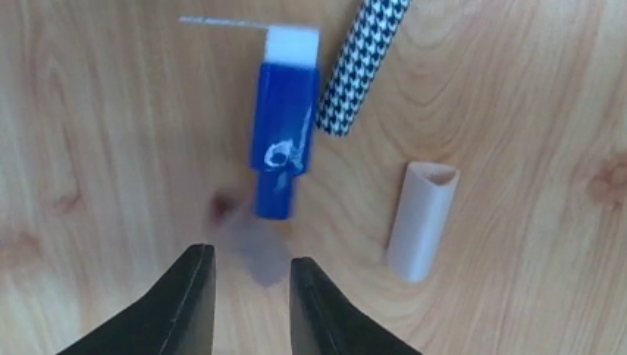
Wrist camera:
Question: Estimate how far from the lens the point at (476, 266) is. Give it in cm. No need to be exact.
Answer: 18 centimeters

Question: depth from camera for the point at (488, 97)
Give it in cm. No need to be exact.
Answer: 16 centimeters

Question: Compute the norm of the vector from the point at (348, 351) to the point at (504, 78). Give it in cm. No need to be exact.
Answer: 9 centimeters

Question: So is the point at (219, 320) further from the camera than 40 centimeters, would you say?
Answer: no

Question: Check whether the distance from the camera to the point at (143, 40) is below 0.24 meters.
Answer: yes

